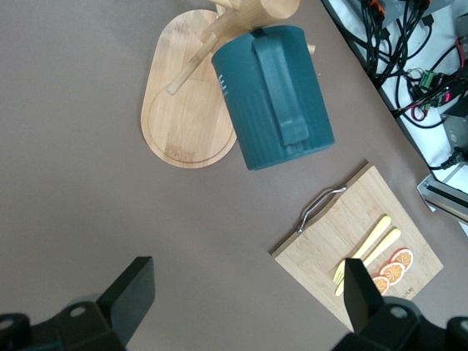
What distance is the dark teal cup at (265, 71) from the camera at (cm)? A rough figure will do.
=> Close to 21 cm.
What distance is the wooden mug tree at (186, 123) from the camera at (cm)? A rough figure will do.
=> Close to 45 cm.
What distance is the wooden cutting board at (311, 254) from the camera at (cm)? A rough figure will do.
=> Close to 57 cm.
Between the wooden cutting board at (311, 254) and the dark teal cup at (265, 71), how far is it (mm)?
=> They're about 435 mm apart.
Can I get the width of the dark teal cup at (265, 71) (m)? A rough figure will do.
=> Roughly 0.07 m.
